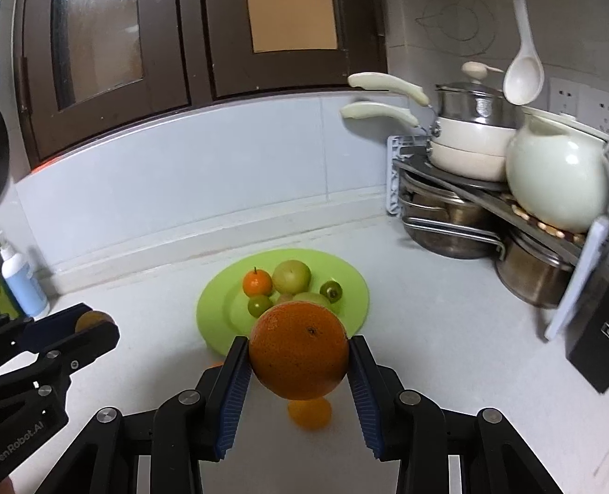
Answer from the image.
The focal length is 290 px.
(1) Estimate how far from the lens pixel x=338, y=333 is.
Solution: 10.3 cm
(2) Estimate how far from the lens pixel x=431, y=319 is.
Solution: 32.4 cm
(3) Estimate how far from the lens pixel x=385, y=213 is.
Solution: 57.8 cm
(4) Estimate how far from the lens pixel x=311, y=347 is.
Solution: 9.6 cm
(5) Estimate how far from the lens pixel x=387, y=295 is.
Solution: 37.1 cm
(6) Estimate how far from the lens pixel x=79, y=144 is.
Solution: 38.8 cm
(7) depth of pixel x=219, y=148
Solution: 43.6 cm
